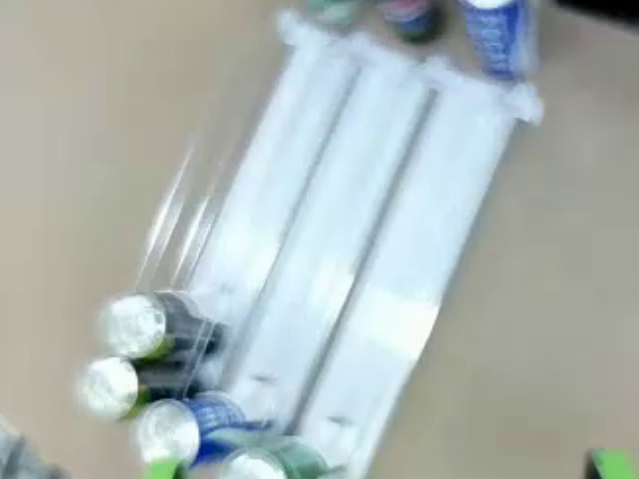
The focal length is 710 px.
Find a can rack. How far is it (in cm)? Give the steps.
Position in the image: (321, 256)
Edge pixels: (243, 408), (397, 51)
Span in the image = √((397 - 243)² + (408 - 51)²) = 389 px
Real span ≈ 32.8 cm
Distance from the camera = focal length × real span / span in the image = 710 × 32.8 / 389 = 59.9 cm
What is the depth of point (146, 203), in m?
0.66
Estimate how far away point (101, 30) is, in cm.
71.6
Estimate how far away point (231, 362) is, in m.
0.60
